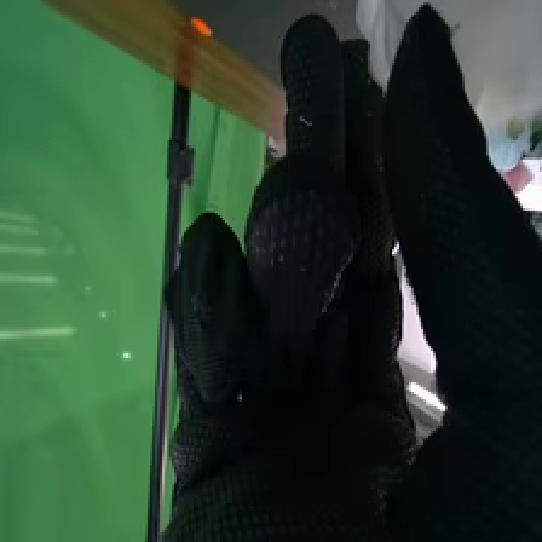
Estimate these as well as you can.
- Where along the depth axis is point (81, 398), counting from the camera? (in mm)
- Somewhere near 958 millimetres.
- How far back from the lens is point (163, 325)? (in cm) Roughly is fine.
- Depth: 37 centimetres.
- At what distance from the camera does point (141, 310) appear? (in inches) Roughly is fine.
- Depth: 41 inches.
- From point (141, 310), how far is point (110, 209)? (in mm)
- About 238 millimetres.
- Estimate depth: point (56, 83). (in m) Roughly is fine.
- Maybe 0.85 metres.
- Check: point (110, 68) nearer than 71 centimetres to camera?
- no
